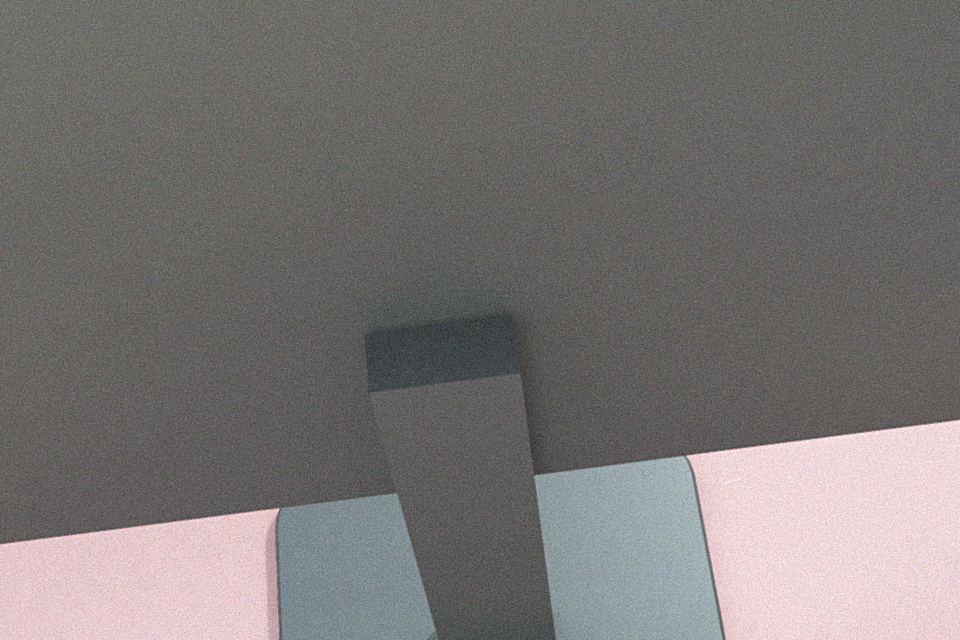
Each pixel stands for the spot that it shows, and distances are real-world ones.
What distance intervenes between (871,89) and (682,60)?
66 millimetres

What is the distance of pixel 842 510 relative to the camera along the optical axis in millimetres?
884

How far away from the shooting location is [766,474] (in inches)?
35.38

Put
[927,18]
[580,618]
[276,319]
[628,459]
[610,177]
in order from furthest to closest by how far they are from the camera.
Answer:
[580,618]
[628,459]
[276,319]
[610,177]
[927,18]

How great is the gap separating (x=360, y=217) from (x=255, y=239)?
0.04 meters

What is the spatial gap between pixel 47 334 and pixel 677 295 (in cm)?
22.8

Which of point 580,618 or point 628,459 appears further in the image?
point 580,618

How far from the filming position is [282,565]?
884 millimetres

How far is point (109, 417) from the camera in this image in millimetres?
667

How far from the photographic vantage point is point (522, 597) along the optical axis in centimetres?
78.2

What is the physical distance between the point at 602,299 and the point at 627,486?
0.910 ft

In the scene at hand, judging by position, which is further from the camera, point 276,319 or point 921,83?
point 276,319

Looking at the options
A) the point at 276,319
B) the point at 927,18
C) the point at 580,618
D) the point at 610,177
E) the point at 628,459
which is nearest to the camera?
the point at 927,18

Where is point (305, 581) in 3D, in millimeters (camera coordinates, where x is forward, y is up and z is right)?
(878, -133, -89)

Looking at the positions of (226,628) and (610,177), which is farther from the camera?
(226,628)

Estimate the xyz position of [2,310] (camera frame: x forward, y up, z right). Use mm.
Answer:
(600, 3, -166)

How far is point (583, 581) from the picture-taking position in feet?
2.84

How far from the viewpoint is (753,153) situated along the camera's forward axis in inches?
22.34

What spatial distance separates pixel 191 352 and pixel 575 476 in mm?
313

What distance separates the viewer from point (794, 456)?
0.90 metres

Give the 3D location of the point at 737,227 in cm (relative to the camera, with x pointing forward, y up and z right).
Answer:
(60.2, 3.2, 9.0)

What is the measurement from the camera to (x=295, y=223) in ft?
1.89

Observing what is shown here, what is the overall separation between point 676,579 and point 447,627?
0.13 metres
